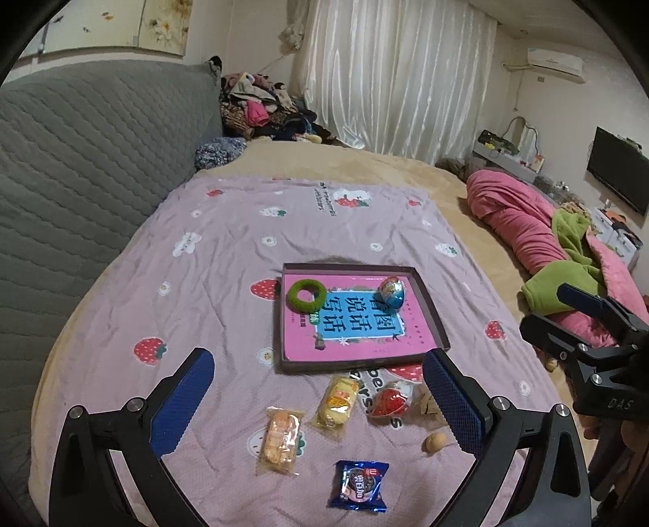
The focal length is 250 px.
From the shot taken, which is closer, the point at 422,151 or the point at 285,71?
the point at 285,71

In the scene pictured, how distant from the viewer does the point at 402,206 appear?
855 mm

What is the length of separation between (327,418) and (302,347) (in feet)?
0.45

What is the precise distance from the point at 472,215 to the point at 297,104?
1.94 m

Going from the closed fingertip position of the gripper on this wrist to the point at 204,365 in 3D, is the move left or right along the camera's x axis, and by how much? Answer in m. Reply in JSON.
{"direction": "left", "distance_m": 0.053}

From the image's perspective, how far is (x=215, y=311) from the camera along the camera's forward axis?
0.44m

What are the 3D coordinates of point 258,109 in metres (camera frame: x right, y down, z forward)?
(-0.421, -1.141, 1.384)

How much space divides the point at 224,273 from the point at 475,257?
0.73m

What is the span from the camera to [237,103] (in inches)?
55.13

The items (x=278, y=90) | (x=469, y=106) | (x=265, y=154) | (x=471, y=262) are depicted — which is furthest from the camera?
(x=469, y=106)

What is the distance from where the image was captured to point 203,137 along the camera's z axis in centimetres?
108.5

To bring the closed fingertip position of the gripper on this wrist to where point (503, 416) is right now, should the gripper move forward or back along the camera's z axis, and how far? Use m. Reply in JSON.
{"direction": "back", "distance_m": 0.076}

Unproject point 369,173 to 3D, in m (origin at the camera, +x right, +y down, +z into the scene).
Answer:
(0.238, -0.510, 1.132)

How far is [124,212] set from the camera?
0.56 m

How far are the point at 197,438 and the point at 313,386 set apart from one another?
0.20 meters

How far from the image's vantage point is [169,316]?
0.40 metres

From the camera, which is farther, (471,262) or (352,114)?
(352,114)

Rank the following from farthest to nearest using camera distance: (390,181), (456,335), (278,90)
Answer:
(278,90), (390,181), (456,335)

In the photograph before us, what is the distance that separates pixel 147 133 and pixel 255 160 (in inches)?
23.12

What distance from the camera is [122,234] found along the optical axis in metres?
0.56

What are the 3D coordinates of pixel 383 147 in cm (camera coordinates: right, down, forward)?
(66.8, -139.7, 237.4)

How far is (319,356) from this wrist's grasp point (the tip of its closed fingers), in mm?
290

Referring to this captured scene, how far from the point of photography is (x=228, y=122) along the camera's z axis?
1349 millimetres

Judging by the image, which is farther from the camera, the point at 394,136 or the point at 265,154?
the point at 394,136

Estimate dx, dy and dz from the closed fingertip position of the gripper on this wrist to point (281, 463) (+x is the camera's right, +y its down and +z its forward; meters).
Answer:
(-0.048, 0.196, 0.116)

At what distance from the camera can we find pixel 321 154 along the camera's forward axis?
129.8cm

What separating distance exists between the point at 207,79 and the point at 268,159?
74.4cm
